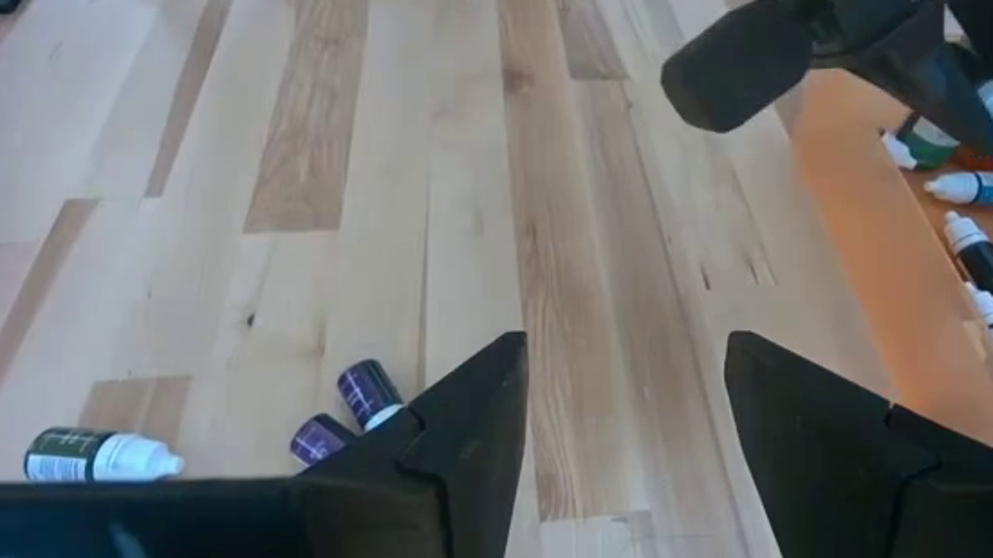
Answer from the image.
Input: Is the small dark food coloring bottle at (986,266) less than 57 centimeters away from the gripper tips or not? Reply YES or NO.
Output: YES.
